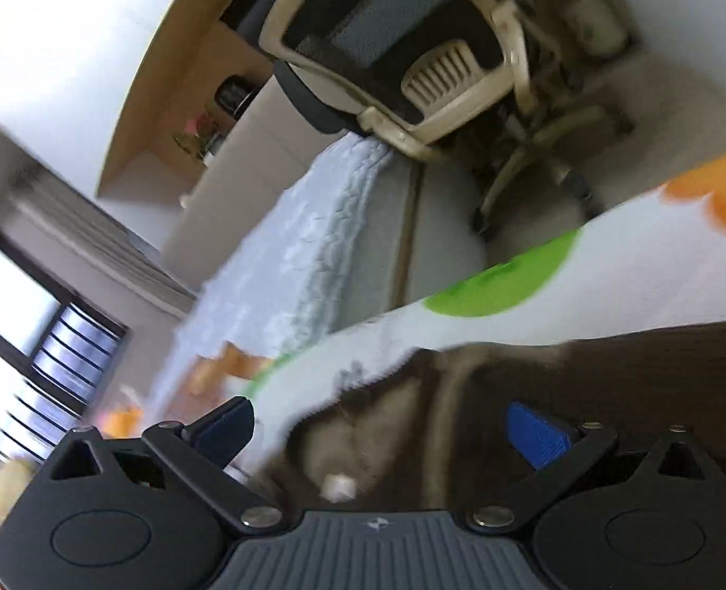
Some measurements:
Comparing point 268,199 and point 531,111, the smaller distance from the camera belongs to point 531,111.
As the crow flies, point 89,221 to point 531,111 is 2.86 meters.
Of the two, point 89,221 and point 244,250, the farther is point 89,221.
